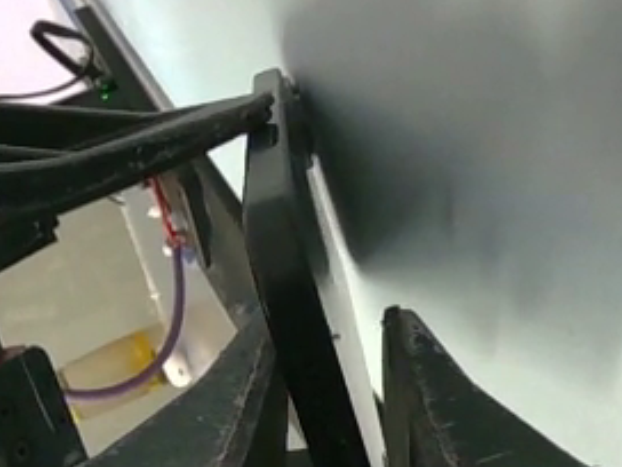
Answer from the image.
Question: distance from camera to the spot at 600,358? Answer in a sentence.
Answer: The camera is separated from the spot at 600,358 by 15.9 centimetres.

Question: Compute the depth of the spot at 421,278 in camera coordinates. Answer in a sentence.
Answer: The depth of the spot at 421,278 is 22.3 centimetres.

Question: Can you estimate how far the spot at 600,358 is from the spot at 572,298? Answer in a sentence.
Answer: The spot at 572,298 and the spot at 600,358 sit about 1.2 centimetres from each other.

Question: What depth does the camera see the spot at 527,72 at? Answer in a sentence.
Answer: From where the picture was taken, the spot at 527,72 is about 14.3 centimetres away.

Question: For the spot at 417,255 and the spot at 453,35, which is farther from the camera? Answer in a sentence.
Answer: Of the spot at 417,255 and the spot at 453,35, the one with the larger depth is the spot at 417,255.

